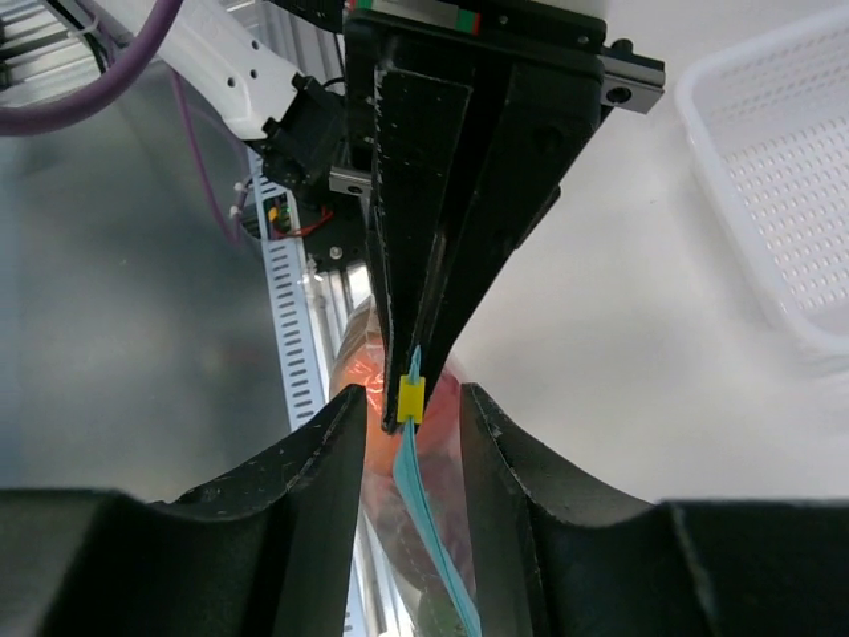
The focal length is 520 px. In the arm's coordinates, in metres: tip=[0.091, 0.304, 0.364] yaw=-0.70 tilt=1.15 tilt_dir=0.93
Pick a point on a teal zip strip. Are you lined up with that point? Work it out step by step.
Teal zip strip: pixel (407, 477)
Spot straight below the gripper: (419, 401)
Offset right in the image ≈ -0.005 m
Offset up in the image ≈ -0.024 m
Image right, in the arm's axes = (cos(yaw), sin(yaw)) = (cos(-0.70), sin(-0.70)) = (0.765, -0.644)
Image up, in the arm's axes = (-sin(yaw), cos(yaw)) = (0.644, 0.765)
Move = offset right * image right + offset up * image up = -0.005 * (0.765, -0.644) + (-0.024) * (0.644, 0.765) = (-0.019, -0.015) m
Target = tip + move = (0.091, 0.304) + (-0.019, -0.015) = (0.072, 0.289) m
Length of the move = sqrt((-0.019)^2 + (-0.015)^2) = 0.024 m
Lined up (within 0.02 m)? 0.024 >= 0.02, so no
